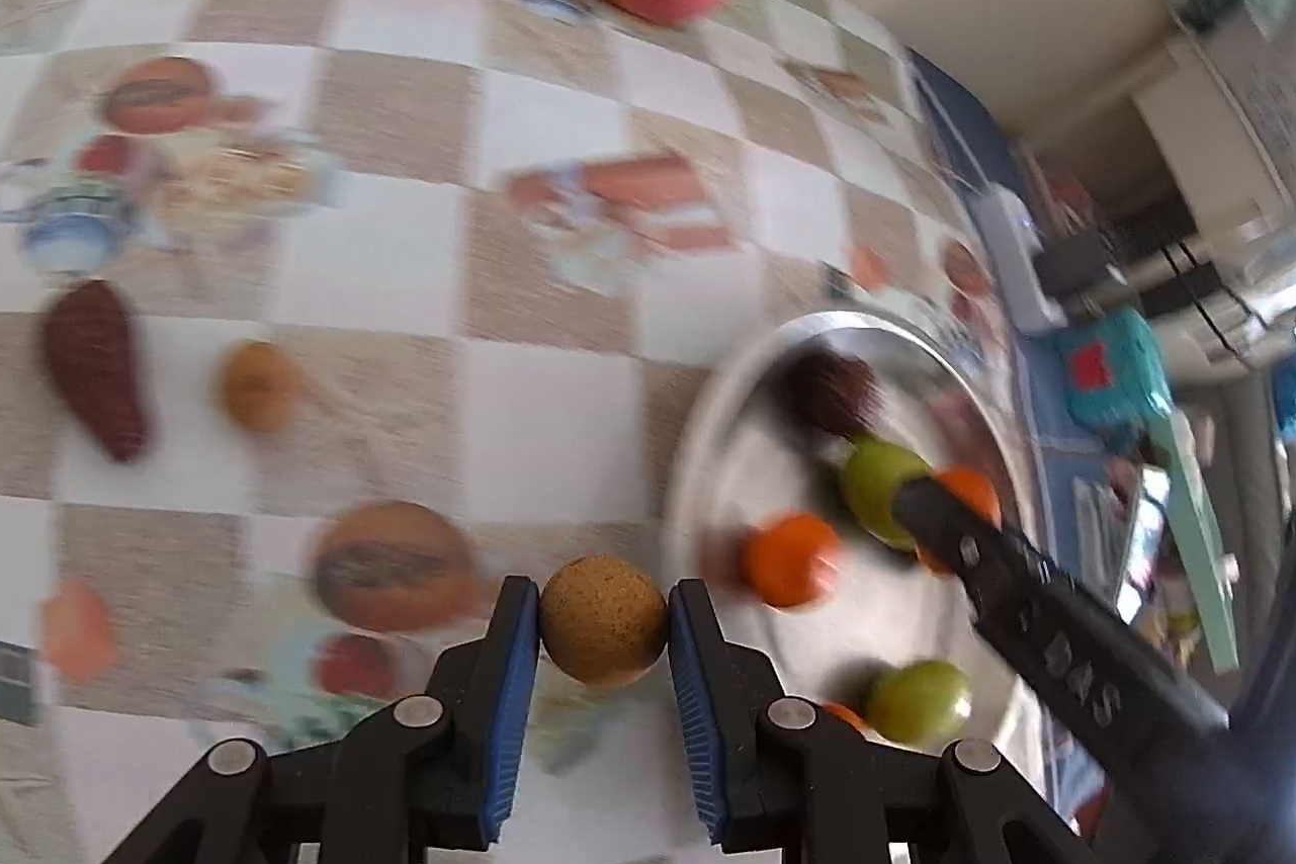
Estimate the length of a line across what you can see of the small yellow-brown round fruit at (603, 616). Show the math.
True size ≈ 2.6 cm
Edges: (603, 555), (603, 687)
Size in pixels = 687 − 555 = 132 px
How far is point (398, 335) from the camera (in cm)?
19.7
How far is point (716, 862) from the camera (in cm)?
19.3
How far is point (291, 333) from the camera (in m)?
0.18
